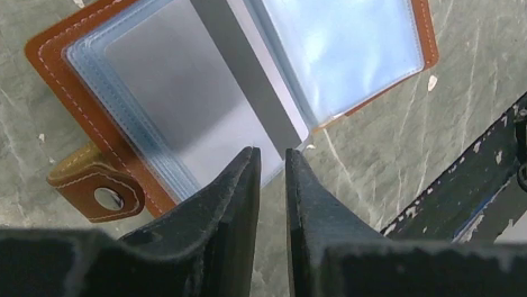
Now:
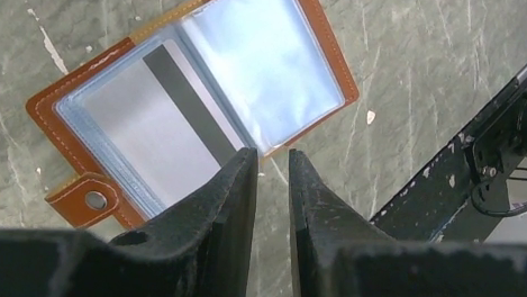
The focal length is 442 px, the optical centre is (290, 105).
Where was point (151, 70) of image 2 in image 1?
[196, 10]
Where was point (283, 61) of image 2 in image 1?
[362, 10]
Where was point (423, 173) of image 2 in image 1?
[473, 148]
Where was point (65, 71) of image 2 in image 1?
[80, 3]
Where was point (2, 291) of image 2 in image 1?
on the gripper
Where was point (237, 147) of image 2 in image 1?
[292, 116]
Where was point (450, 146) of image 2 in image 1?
[503, 119]
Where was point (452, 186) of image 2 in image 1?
[498, 162]
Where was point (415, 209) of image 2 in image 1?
[460, 187]
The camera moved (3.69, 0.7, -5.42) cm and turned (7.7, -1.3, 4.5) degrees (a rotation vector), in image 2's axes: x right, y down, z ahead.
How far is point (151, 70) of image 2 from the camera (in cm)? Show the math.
In image 1: (196, 10)
Lens distortion: small
With the camera's turn undone = (196, 10) rotated by (-7.7, 1.3, -4.5) degrees = (203, 78)
Shift in x = 203 - 151 = 52 px
Pixels from centre = 203 - 290 = -87 px
Depth = (focal length × move right - pixels from centre × move ahead) / shift = (442 × 3.69 - (-87) × (-5.42)) / 52 = (1630.98 - 471.54) / 52 = 1159.44 / 52 = 22.3 cm
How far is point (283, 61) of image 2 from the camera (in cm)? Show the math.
In image 1: (362, 10)
Lens distortion: small
With the camera's turn undone = (362, 10) rotated by (-7.7, 1.3, -4.5) degrees = (366, 65)
Shift in x = 366 - 283 = 83 px
Pixels from centre = 366 - 290 = 76 px
Depth = (focal length × move right - pixels from centre × move ahead) / shift = (442 × 3.69 - 76 × (-5.42)) / 83 = (1630.98 - (-411.92)) / 83 = 2042.9 / 83 = 24.6 cm
